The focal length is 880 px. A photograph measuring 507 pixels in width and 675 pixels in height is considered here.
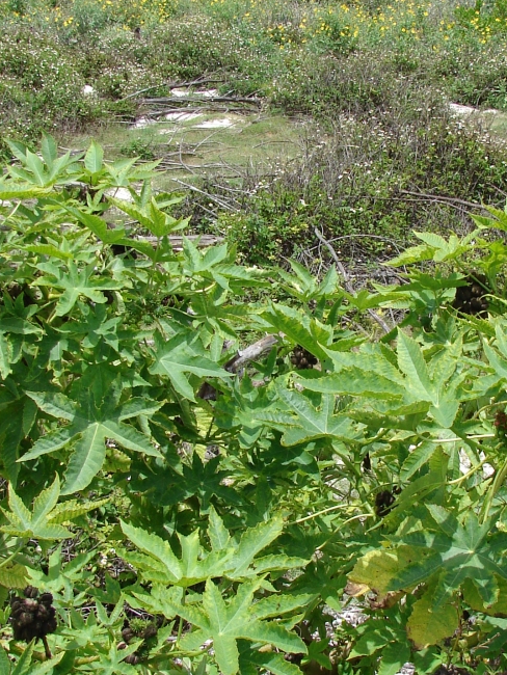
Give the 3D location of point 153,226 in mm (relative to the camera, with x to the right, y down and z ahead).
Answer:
(-161, -180, 1455)

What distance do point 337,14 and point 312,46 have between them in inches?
51.1

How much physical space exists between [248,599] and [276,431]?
1.30 ft

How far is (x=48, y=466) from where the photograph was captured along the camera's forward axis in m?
1.55

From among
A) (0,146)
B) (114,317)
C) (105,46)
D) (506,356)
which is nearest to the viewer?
(506,356)

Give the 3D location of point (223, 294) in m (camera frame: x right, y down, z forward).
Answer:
(-0.05, -0.07, 1.51)

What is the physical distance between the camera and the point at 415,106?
292 inches

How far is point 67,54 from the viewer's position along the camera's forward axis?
10.3 m

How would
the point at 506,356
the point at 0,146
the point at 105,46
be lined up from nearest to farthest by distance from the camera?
the point at 506,356
the point at 0,146
the point at 105,46

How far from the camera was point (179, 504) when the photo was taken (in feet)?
5.25

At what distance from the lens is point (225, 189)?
21.7 ft

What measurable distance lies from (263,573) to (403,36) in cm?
980

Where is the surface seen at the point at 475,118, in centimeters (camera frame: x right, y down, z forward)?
(193, -190, 750)

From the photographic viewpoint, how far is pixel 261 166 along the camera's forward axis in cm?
702

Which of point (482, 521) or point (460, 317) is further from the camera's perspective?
point (460, 317)

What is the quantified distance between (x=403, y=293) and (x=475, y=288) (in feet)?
0.97

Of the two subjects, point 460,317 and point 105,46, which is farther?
point 105,46

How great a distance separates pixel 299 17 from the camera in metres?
12.0

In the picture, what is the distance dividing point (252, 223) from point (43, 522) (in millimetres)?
4726

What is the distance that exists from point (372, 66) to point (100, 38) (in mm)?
4042

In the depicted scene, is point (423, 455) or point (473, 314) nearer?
point (423, 455)

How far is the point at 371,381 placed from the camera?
3.84 feet

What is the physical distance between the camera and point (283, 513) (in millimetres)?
1490
